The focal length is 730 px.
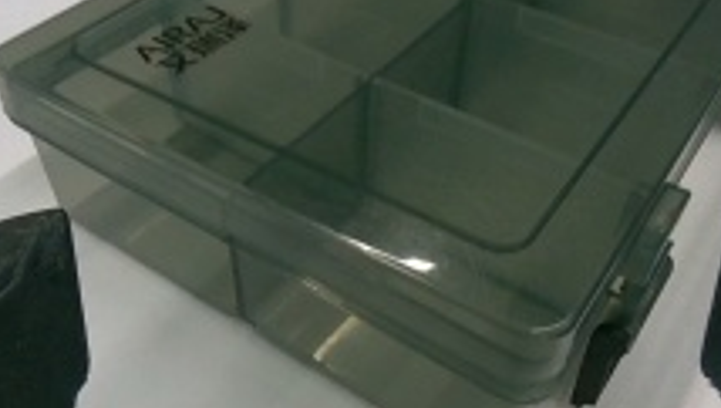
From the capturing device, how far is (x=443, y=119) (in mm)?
156

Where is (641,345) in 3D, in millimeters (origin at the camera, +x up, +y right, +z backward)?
(-33, 65, -167)

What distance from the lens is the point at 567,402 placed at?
15.5 cm

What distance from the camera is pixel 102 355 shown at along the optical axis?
16.0cm

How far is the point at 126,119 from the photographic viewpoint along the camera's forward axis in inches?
5.81

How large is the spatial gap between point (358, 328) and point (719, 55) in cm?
10.2

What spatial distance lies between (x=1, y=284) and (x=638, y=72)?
15.1 centimetres

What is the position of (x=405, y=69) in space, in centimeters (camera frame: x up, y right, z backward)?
(3.2, 1.1, -18.0)

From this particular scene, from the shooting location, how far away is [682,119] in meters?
0.149

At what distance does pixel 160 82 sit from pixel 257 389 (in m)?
0.069

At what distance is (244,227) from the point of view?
0.448 feet

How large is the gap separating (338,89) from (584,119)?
6.8 cm

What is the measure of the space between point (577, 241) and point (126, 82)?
9.8cm

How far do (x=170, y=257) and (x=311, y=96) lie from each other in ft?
0.162

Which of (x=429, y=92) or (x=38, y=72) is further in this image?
(x=429, y=92)

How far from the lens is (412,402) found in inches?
5.60

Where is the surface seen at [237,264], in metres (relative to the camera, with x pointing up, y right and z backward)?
(-0.013, -0.025, -0.149)

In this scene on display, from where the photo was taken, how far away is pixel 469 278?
116 millimetres

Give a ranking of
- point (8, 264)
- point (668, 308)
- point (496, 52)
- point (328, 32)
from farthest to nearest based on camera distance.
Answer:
point (328, 32)
point (496, 52)
point (668, 308)
point (8, 264)

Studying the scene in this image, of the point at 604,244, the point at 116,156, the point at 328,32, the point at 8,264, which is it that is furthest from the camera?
the point at 328,32

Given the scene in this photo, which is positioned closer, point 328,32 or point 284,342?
point 284,342

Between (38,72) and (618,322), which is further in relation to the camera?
(38,72)

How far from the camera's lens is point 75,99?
6.04 inches
